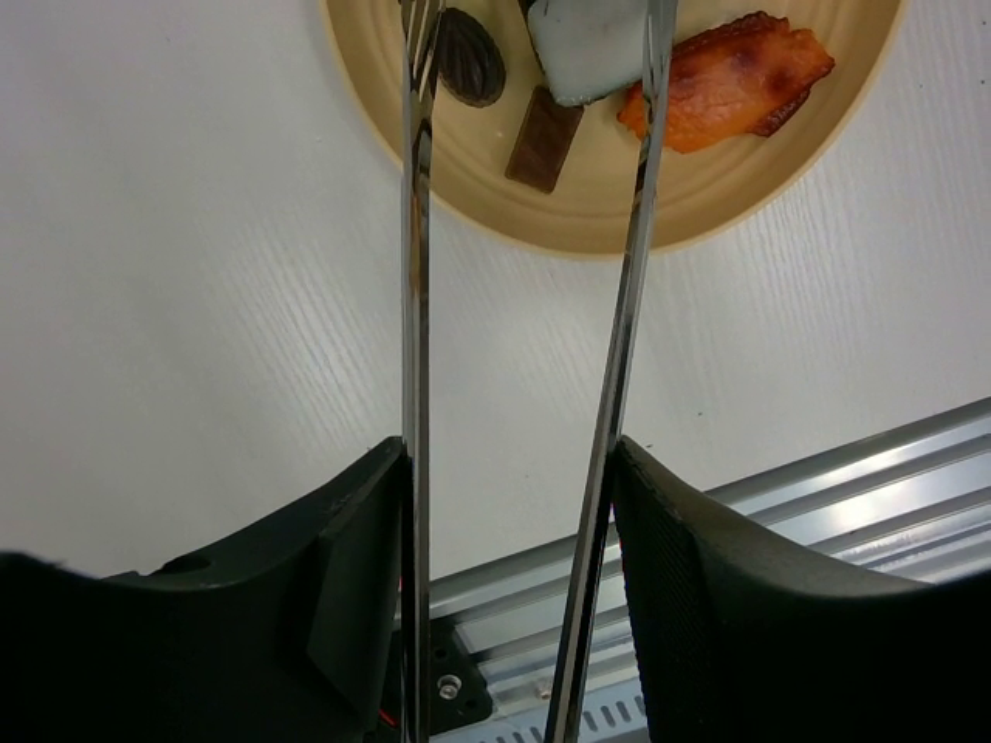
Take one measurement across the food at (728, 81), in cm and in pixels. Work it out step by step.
Physical size ~ 6.1 cm
Edge pixels: (670, 93), (832, 60)
Apparent size = sqrt((832 - 670)**2 + (93 - 60)**2) = 165 px
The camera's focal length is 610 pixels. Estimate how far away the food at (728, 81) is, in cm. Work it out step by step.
Depth = focal length * physical size / apparent size = 610 * 6.1 / 165 = 22.6 cm
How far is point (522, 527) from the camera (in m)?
0.312
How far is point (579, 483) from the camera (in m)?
0.302
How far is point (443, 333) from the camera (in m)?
0.275
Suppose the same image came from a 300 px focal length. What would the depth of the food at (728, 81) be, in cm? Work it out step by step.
Depth = focal length * physical size / apparent size = 300 * 6.1 / 165 = 11.1 cm
